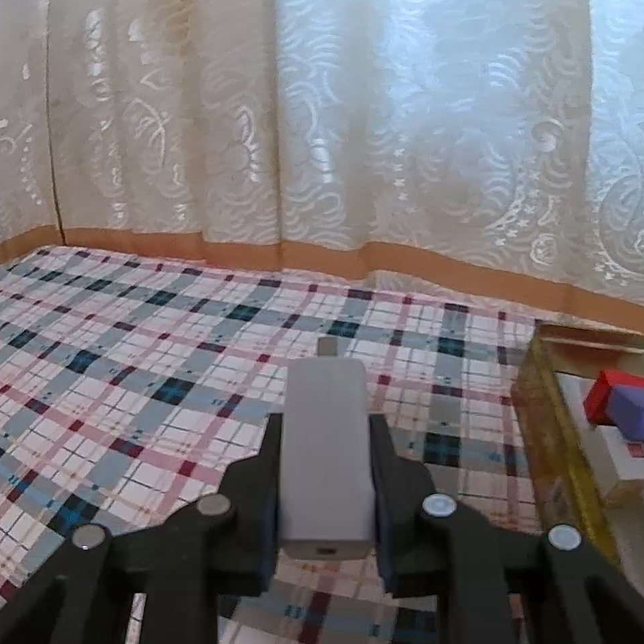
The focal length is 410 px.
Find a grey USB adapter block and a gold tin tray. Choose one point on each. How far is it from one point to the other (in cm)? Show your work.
Grey USB adapter block: pixel (327, 456), depth ≈ 9.0 cm
Gold tin tray: pixel (555, 402), depth ≈ 18.6 cm
Difference across the image ≈ 11.8 cm
Depth difference = 18.6 - 9.0 = 9.6 cm
Total distance = √(difference across the image² + depth difference²) = √(11.8² + 9.6²) = 15.2 cm
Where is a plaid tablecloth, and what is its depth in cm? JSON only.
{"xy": [69, 422], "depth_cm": 21.5}
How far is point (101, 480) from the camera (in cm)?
18.3
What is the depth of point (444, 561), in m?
0.066
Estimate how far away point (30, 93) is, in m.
0.348
